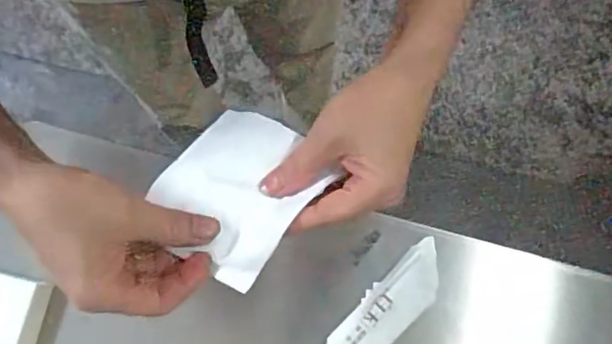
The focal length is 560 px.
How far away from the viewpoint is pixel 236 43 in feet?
4.83

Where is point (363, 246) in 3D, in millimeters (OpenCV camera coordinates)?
(60, 77, 576)

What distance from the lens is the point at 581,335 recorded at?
67.9 cm

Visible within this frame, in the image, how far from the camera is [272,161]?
384 mm

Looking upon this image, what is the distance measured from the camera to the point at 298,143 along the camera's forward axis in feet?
1.25

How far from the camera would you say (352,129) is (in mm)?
356

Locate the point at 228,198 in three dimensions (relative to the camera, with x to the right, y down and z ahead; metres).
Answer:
(-0.053, 0.018, 0.382)

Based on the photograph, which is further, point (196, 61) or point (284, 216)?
point (196, 61)

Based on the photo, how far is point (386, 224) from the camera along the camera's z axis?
568mm

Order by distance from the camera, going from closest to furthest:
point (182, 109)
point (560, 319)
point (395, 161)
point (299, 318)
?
point (395, 161), point (299, 318), point (560, 319), point (182, 109)

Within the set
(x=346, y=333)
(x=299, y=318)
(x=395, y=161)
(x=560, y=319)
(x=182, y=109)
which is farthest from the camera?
(x=182, y=109)

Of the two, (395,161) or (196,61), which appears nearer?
(395,161)

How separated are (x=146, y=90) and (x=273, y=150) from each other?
568mm

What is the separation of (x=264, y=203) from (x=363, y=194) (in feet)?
0.23

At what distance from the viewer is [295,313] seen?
63.7cm

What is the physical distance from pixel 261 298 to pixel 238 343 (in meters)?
0.06

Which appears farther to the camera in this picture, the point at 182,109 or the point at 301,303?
the point at 182,109

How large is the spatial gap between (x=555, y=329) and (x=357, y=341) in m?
0.32

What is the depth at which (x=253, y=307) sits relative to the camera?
0.65 meters

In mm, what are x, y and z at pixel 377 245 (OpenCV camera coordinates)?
(73, 75, 569)

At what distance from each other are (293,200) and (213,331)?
0.34 meters

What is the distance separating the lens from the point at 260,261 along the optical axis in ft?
1.10
